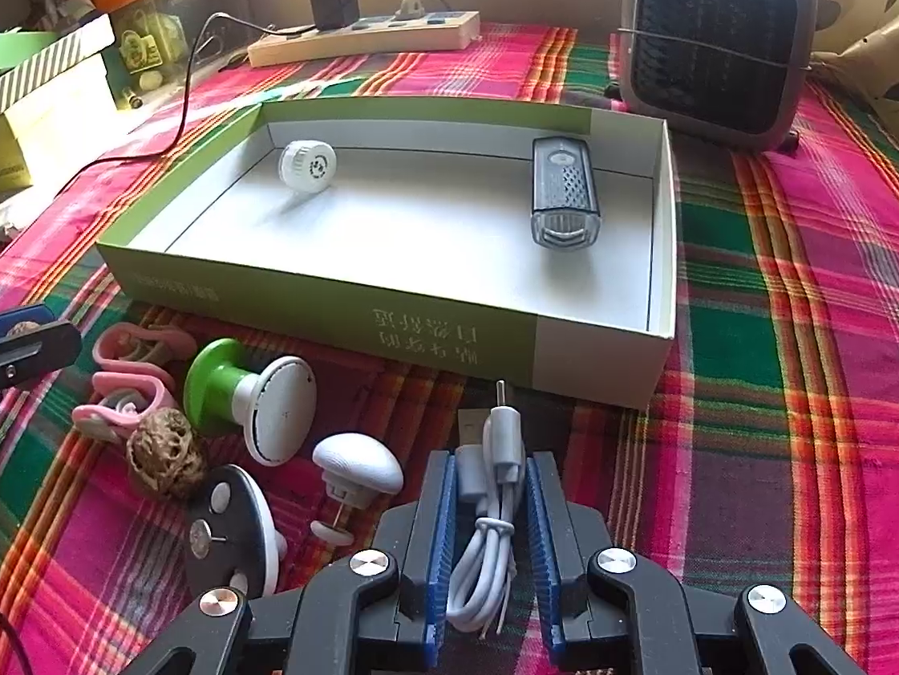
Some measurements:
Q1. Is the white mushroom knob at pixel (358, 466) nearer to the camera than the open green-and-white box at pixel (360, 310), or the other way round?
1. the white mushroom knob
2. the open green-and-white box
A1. 1

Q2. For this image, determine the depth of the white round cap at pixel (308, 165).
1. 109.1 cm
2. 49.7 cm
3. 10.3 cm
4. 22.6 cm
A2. 4

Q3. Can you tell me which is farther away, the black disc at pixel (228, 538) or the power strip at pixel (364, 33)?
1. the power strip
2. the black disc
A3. 1

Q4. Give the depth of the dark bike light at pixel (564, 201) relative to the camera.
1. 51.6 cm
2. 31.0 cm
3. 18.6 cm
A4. 3

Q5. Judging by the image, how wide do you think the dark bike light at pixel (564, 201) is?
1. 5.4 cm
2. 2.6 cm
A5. 2

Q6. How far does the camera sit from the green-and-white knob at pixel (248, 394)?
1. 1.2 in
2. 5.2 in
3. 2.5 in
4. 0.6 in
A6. 2

